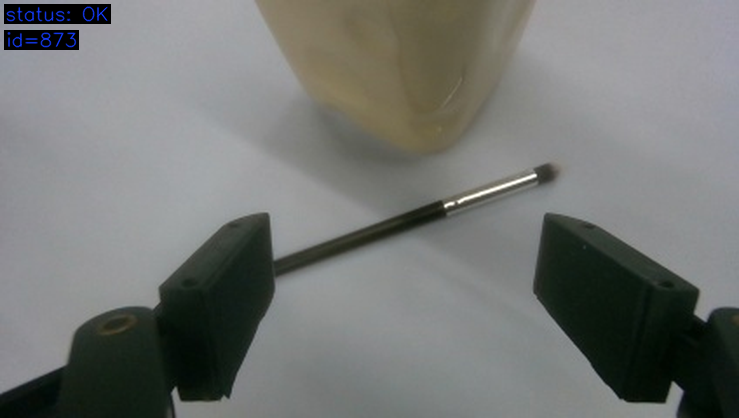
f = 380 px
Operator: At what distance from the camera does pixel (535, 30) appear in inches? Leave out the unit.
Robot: 7.6
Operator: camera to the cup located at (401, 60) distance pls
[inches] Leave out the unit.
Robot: 4.1
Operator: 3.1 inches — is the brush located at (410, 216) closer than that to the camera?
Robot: Nope
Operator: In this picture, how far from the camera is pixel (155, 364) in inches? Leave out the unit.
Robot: 2.1
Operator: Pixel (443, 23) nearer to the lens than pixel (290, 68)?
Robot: Yep
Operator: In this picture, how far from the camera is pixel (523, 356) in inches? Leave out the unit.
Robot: 5.9
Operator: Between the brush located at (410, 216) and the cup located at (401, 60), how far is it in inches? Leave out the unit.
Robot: 3.2
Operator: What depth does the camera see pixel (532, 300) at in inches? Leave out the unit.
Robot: 6.1
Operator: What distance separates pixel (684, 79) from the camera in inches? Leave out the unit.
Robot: 6.9
